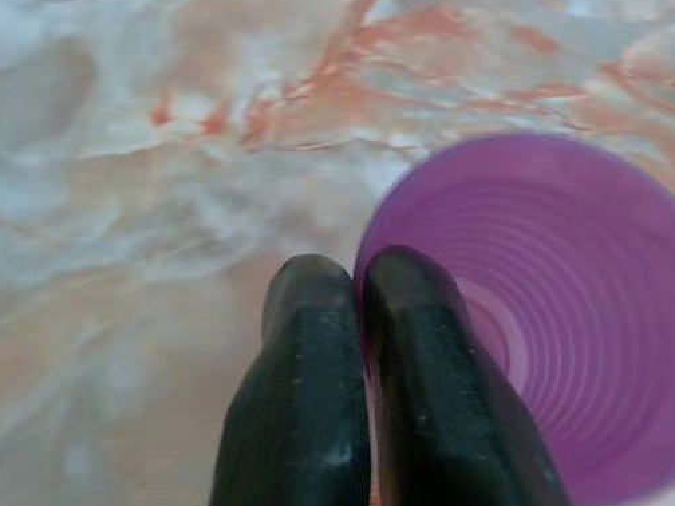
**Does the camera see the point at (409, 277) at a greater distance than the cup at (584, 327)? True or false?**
false

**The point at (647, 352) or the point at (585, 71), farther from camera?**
point at (585, 71)

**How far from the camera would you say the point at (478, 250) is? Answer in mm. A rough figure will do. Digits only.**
148

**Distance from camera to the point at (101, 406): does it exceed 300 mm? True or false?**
false

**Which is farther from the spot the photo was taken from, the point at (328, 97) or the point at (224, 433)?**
point at (328, 97)

